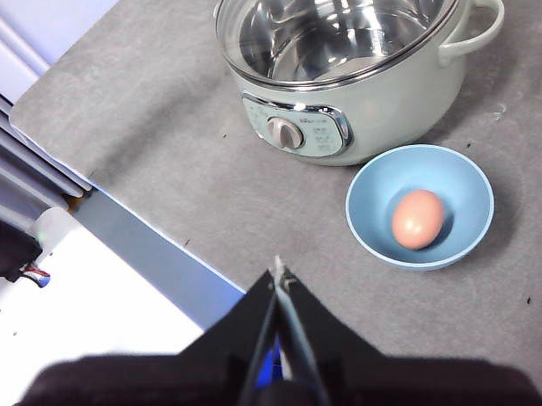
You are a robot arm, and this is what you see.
Locate a plate with one point.
Answer:
(375,203)
For this image, determine the depth of the point at (84,246). In centimetres, please. Answer in a sentence.
Answer:
The depth of the point at (84,246) is 53.0 cm.
